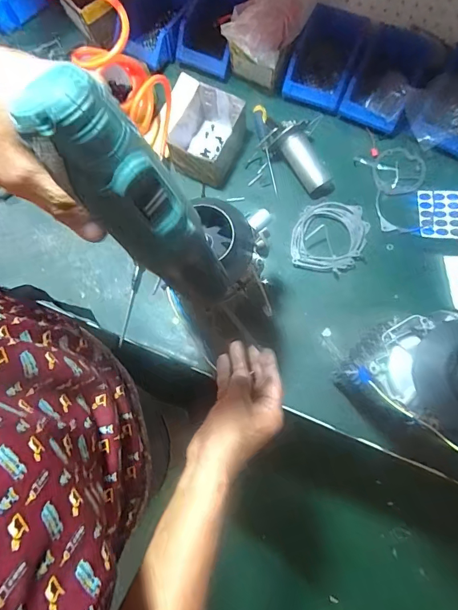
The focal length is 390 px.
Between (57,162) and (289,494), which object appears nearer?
(57,162)

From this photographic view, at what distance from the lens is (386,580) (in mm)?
1239

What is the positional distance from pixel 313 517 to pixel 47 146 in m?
1.480

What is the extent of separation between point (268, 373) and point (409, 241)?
1.463 feet

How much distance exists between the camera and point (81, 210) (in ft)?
0.813

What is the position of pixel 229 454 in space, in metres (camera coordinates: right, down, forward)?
(0.000, 0.147, 0.401)

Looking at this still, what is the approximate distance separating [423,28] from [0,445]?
924 mm

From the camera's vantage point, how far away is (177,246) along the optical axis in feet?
0.793

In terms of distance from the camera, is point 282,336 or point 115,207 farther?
point 282,336

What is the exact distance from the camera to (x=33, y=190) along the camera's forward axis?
230 mm

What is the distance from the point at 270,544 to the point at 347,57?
1.426m

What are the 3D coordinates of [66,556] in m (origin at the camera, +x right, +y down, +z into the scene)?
(-0.092, 0.142, 0.233)

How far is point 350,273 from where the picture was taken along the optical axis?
733 millimetres

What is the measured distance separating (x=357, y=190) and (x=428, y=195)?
13.3cm

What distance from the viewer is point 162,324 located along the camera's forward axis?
2.429 ft

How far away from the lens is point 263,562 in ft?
4.372

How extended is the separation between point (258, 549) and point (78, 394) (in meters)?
1.268

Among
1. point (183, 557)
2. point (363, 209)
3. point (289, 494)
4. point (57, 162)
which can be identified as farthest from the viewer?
point (289, 494)

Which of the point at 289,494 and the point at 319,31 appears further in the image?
the point at 289,494

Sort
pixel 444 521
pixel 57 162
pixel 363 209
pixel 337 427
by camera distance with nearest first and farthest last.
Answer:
pixel 57 162, pixel 337 427, pixel 363 209, pixel 444 521

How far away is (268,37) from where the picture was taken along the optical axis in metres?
0.681

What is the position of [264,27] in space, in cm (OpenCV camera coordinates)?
(6.2, -48.5, 66.0)

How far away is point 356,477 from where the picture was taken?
1.408 m
